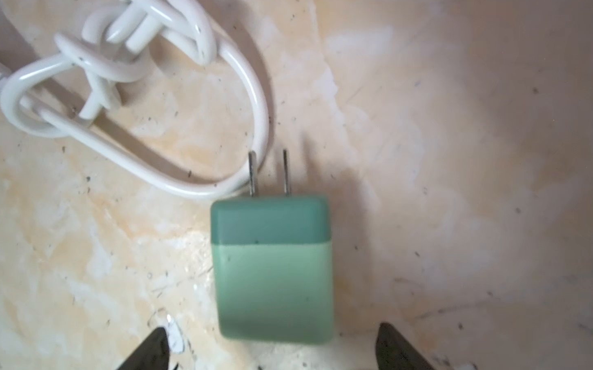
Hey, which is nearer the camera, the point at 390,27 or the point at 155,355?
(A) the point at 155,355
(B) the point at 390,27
(A)

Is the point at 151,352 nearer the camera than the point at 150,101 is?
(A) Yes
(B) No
(A)

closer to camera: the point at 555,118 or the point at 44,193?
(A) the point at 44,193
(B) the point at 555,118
(B)

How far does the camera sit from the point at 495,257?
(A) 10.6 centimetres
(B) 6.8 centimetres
(A)

